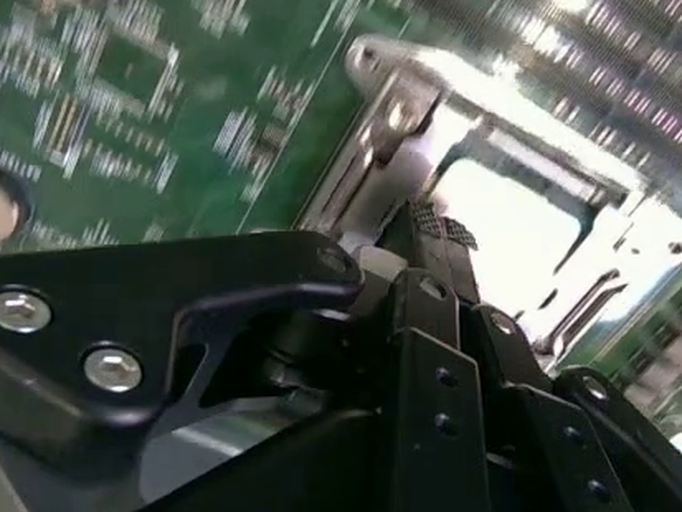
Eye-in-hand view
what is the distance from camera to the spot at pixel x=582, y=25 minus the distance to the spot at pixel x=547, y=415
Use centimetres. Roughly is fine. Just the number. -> 5
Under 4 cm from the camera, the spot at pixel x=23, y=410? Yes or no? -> no
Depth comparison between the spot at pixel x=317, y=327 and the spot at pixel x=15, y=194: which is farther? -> spot at pixel x=15, y=194
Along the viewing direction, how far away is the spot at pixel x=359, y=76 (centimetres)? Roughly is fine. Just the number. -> 15
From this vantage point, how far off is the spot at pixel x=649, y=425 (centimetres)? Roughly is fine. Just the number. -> 11
